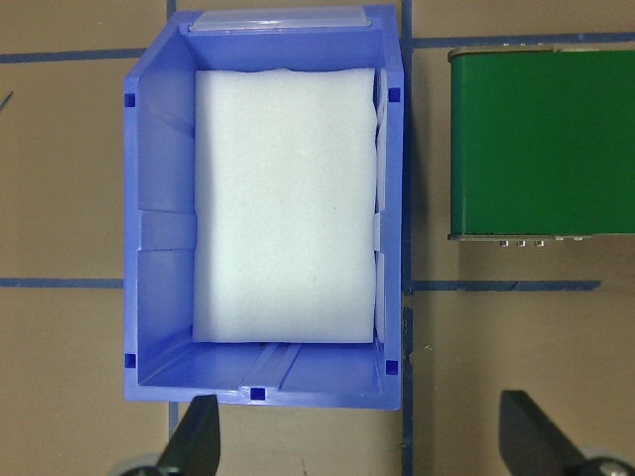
What would you say the width of the blue bin is (inches)? Tell me briefly.

From the image, the width of the blue bin is estimated at 7.8 inches.

How far does the blue bin extend at its longest (inches)? Tell me briefly.

Measured end to end, the blue bin is approximately 12.0 inches.

What is the depth value of the blue bin (inches)? Tell me briefly.

The distance between the lens and the blue bin is 14.6 inches.

